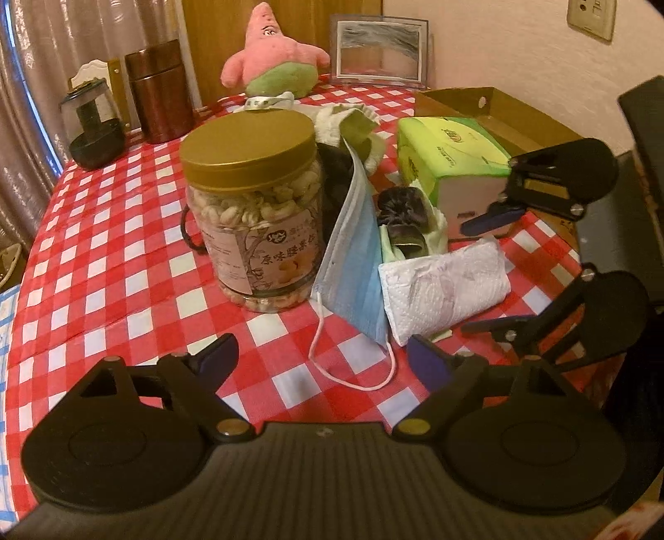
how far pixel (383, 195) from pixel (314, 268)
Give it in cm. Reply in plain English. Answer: Pixel (383, 195) and pixel (314, 268) sit about 8.6 centimeters from each other.
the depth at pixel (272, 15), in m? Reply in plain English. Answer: Along the camera's viewing axis, pixel (272, 15) is 0.498 meters out.
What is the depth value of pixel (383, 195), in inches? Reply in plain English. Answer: In this image, the depth of pixel (383, 195) is roughly 10.1 inches.
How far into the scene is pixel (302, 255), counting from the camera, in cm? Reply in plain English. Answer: The z-distance from the camera to pixel (302, 255) is 22.0 centimeters.
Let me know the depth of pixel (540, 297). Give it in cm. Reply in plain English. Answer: Pixel (540, 297) is at a depth of 23.1 centimeters.
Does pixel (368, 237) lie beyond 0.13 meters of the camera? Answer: yep
